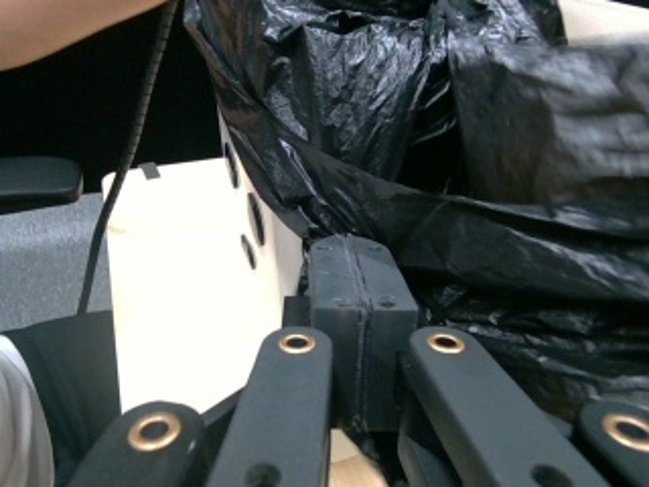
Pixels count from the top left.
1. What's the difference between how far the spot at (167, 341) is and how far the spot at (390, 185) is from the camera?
By about 27.5cm.
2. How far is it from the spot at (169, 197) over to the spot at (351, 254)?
The distance is about 51.0cm.
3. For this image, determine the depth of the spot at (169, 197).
Depth: 57.3cm.
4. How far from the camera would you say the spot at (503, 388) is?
Depth: 6.3cm.
